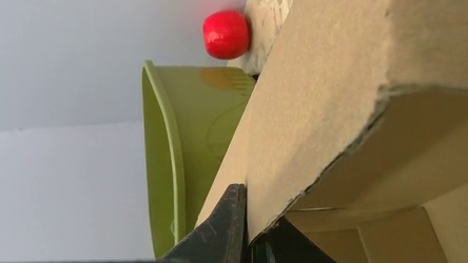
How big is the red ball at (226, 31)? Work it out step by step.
Real size ≈ 7.2 cm
Opposite edges: (226, 11), (226, 59)
Size in pixels = 59 - 11 = 48 px
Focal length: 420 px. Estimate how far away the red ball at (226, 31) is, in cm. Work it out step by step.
Depth = focal length * real size / size in pixels = 420 * 7.2 / 48 = 63.0 cm
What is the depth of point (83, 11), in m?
0.594
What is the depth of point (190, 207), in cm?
45.9
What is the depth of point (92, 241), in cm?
75.4
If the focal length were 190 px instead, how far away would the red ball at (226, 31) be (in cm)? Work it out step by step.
Depth = focal length * real size / size in pixels = 190 * 7.2 / 48 = 28.5 cm
